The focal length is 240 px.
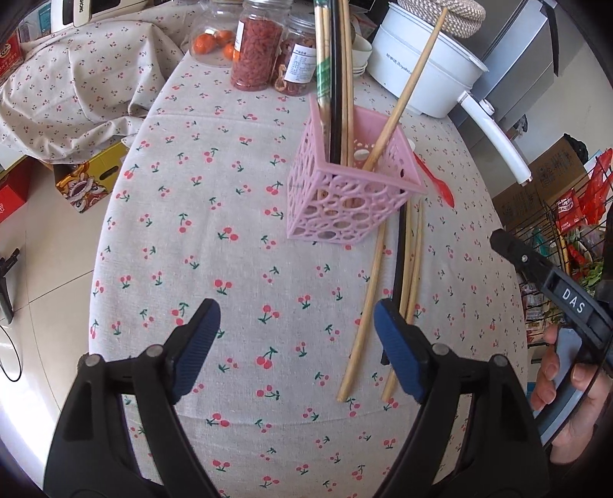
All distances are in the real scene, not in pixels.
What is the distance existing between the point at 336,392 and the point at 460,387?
0.126 meters

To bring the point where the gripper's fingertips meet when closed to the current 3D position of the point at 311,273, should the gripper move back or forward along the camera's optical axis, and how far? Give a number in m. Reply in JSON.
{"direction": "forward", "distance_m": 0.057}

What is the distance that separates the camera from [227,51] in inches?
10.26

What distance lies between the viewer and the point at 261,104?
24.8 cm

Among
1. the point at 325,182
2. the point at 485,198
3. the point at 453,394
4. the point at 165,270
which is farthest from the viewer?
the point at 485,198

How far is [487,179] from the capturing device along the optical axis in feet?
3.266

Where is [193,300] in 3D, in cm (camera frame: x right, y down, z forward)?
(-7.5, 4.3, 15.6)

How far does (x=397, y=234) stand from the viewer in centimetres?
22.6

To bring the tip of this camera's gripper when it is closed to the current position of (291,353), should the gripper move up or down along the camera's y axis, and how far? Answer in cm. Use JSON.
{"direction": "down", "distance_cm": 4.7}

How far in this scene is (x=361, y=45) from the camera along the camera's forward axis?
0.281 meters

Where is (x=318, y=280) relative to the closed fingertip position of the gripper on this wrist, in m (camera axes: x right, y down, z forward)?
(0.018, -0.003, 0.056)

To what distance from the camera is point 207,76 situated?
249 millimetres

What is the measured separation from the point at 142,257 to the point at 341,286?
0.531ft

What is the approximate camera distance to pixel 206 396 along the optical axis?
5.13 inches

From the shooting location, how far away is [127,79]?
274 millimetres

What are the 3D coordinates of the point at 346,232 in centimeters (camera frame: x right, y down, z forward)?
(3.9, -0.7, 18.4)

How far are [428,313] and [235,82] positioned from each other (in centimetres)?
34.8

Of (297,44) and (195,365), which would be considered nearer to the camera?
(195,365)

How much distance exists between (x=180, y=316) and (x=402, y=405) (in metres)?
0.201

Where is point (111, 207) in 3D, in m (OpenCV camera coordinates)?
(-0.165, -0.031, 0.162)

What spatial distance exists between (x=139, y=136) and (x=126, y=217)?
0.097m

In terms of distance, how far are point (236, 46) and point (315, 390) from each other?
1.156 ft

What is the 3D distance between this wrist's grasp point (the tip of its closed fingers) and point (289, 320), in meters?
0.045

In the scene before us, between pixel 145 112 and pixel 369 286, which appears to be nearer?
pixel 369 286

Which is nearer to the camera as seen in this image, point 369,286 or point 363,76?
point 369,286

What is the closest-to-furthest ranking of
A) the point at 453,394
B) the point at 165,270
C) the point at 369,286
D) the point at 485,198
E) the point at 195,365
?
the point at 453,394
the point at 195,365
the point at 165,270
the point at 369,286
the point at 485,198

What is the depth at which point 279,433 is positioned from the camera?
13.0 centimetres
